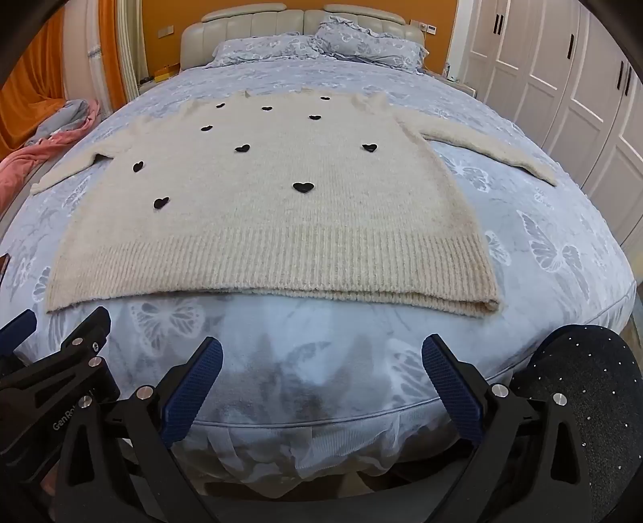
[request] camera to the spot at pixel (356, 330) distance pls
[reply] 6.5 in
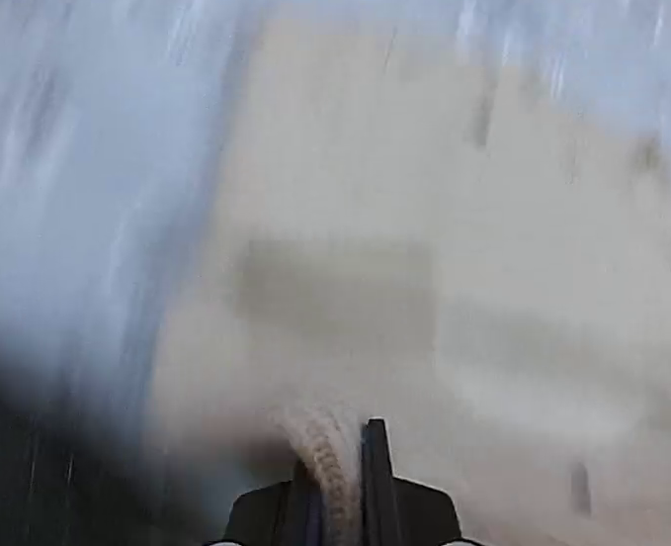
[request] camera to the spot at pixel (473, 84) distance pls
[reply] 18.4 in
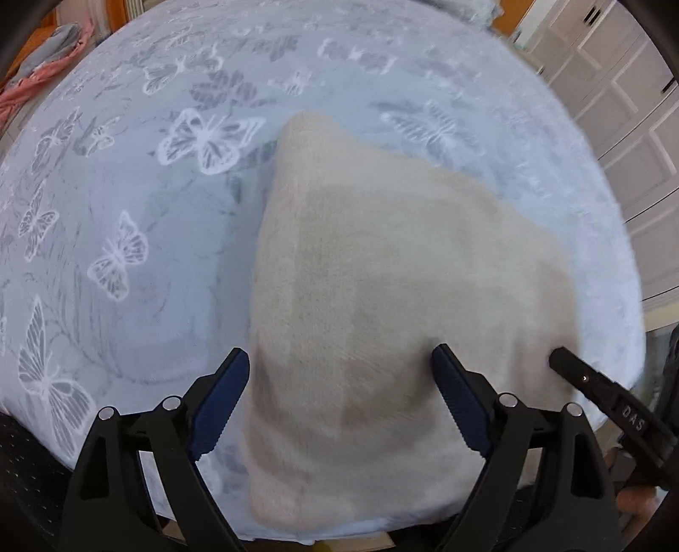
[request] camera to the spot at pixel (374, 100) distance pls
[reply] 10.8 in
